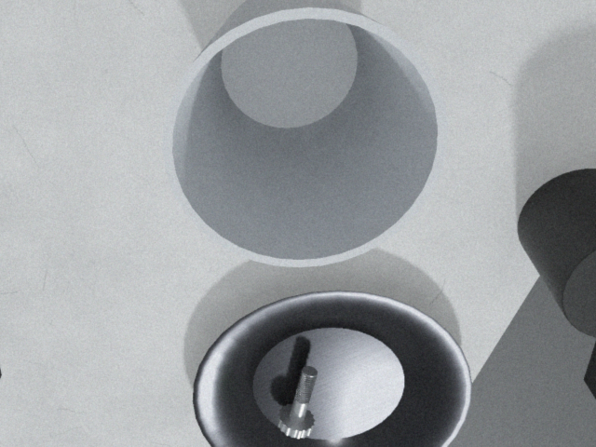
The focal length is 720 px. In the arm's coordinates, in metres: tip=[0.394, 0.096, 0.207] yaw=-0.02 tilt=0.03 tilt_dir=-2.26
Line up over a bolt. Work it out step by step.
Bolt: pixel (298, 411)
Where the gripper would land: (263, 16)
Error right in the picture ≈ 0.021 m
Error up in the picture ≈ -0.198 m
Picture right, in the arm's axes = (cos(yaw), sin(yaw)) = (cos(-0.02), sin(-0.02)) = (1.000, -0.020)
Picture up, in the arm's axes = (-sin(yaw), cos(yaw)) = (0.020, 1.000)
Move = error right × picture right + error up × picture up = 0.021 × (1.000, -0.020) + (-0.198) × (0.020, 1.000) = (0.017, -0.198) m
New position = tip + move = (0.394, 0.096) + (0.017, -0.198) = (0.411, -0.102) m
Length of the move = √(0.017² + (-0.198)²) = 0.199 m
Lined up to begin with (within 0.02 m)? 0.199 ≥ 0.02, so no
